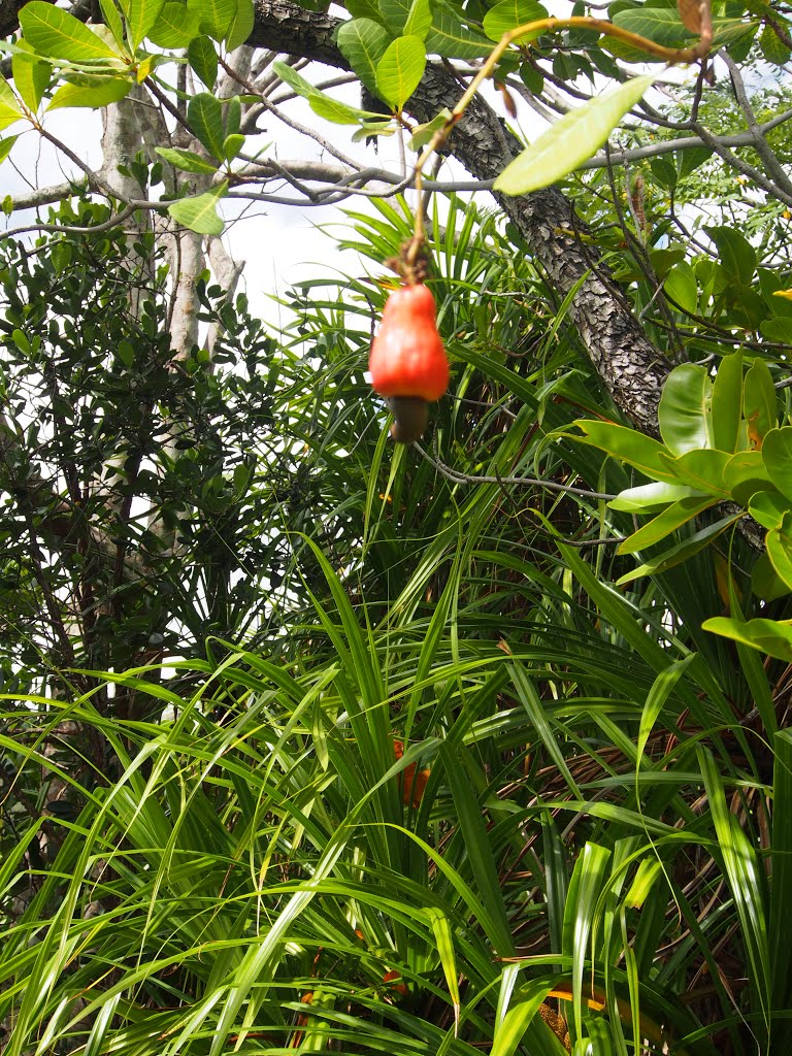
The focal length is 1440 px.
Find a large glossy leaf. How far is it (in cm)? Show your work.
Position in the image: (743, 880)
Edges: (706, 749), (765, 1021)
Span in the image = sqrt((765 - 706)**2 + (1021 - 749)**2) = 278 px
Actual span ~ 42.4 cm
Distance from the camera = focal length * actual span / span in the image = 1440 * 42.4 / 278 = 219.6 cm
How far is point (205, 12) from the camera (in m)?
1.68
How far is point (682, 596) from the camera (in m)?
2.92
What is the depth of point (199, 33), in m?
1.71
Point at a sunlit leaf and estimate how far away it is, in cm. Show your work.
Position in the image: (570, 140)
Edges: (502, 191), (653, 77)
Span in the image = sqrt((653 - 502)**2 + (191 - 77)**2) = 189 px
Actual span ~ 13.6 cm
Distance from the camera = focal length * actual span / span in the image = 1440 * 13.6 / 189 = 103.6 cm
